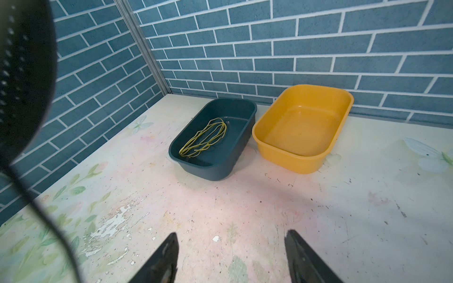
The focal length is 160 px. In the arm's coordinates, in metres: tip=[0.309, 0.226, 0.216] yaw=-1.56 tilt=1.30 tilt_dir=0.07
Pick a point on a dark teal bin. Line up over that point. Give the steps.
Dark teal bin: at (228, 110)
Where the gripper would land: below the picture
Offset right in the picture ≈ -0.034 m
Offset up in the picture ≈ 0.412 m
Picture right, in the arm's axes = (cos(yaw), sin(yaw)) = (cos(-1.56), sin(-1.56)) = (0.011, -1.000)
Picture up, in the arm's axes = (-sin(yaw), cos(yaw)) = (1.000, 0.011)
Move = offset right × picture right + offset up × picture up = -0.034 × (0.011, -1.000) + 0.412 × (1.000, 0.011) = (0.412, 0.039) m
Target = tip + move = (0.309, 0.226) + (0.412, 0.039) = (0.721, 0.265) m
Length of the move = √(0.412² + 0.039²) = 0.414 m
Lined up before moving (within 0.02 m)? 0.414 ≥ 0.02, so no
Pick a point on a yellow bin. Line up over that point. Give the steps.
Yellow bin: at (296, 131)
Where the gripper would land: below the picture
Offset right in the picture ≈ 0.141 m
Offset up in the picture ≈ 0.300 m
Picture right, in the arm's axes = (cos(yaw), sin(yaw)) = (cos(-1.56), sin(-1.56)) = (0.011, -1.000)
Picture up, in the arm's axes = (-sin(yaw), cos(yaw)) = (1.000, 0.011)
Move = offset right × picture right + offset up × picture up = 0.141 × (0.011, -1.000) + 0.300 × (1.000, 0.011) = (0.302, -0.138) m
Target = tip + move = (0.309, 0.226) + (0.302, -0.138) = (0.611, 0.088) m
Length of the move = √(0.302² + (-0.138)²) = 0.332 m
Lined up before moving (within 0.02 m)? 0.332 ≥ 0.02, so no
